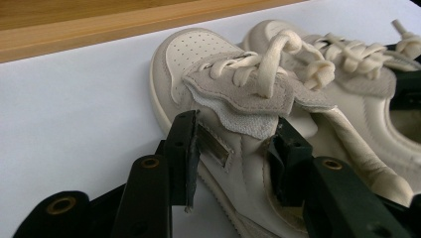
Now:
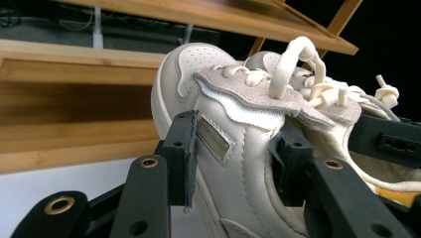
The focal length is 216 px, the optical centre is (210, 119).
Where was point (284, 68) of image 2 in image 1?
moved
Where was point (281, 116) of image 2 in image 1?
moved
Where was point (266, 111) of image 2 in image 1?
moved
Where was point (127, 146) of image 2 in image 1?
[109, 20]
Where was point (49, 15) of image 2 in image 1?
out of view
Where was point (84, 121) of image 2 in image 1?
out of view
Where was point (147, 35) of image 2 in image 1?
out of view
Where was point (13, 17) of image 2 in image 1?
out of view
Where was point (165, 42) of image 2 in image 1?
out of view
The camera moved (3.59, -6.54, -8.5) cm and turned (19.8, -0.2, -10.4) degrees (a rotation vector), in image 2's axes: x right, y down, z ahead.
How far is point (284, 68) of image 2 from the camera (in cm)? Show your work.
Match in image 1: it moved, so can't triangulate
Estimated depth ≈ 8.7 cm
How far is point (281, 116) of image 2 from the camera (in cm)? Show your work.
Match in image 1: it moved, so can't triangulate
Estimated depth ≈ 8.5 cm
